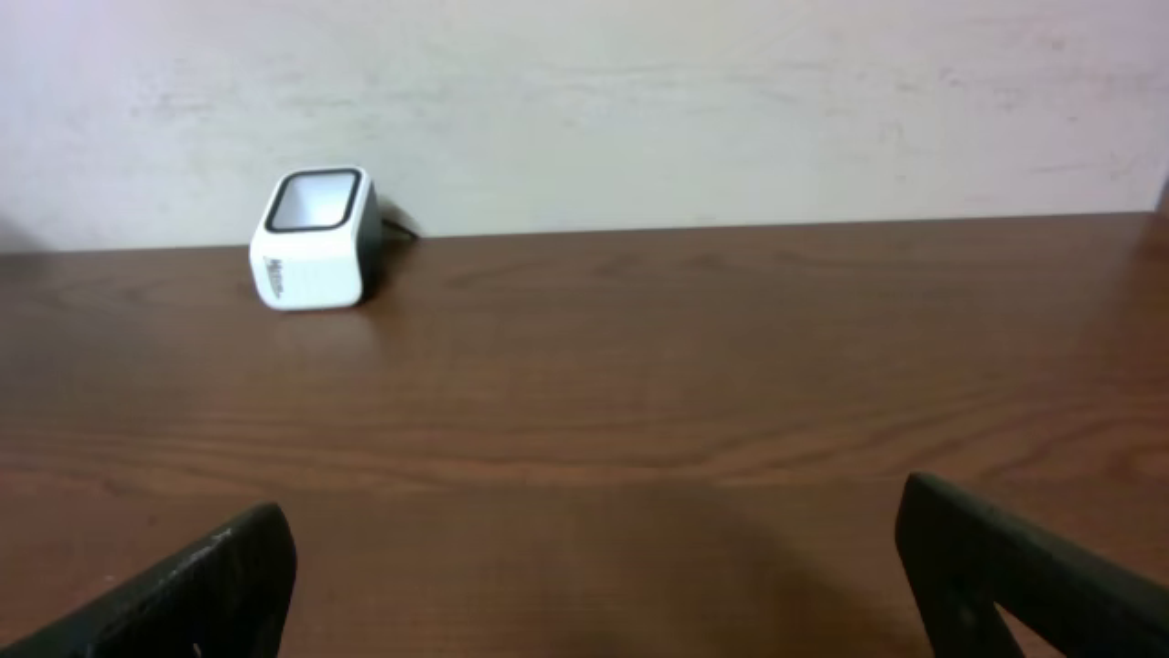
In this picture, how far from the camera is the white barcode scanner seen at (315,254)?
Answer:
470 millimetres
Would you mind estimating how wide the white barcode scanner seen at (315,254) is?
Answer:
103 millimetres
